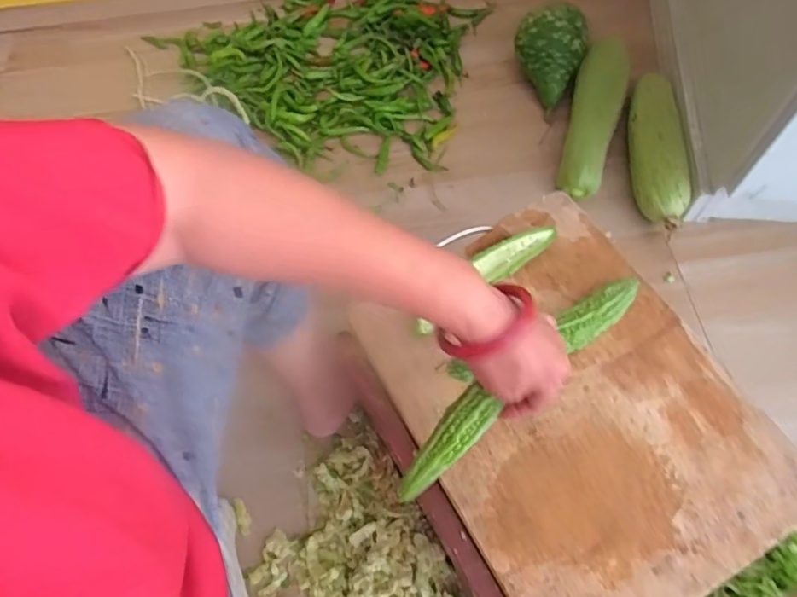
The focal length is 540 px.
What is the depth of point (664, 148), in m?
0.871
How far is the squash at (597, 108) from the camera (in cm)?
94.0
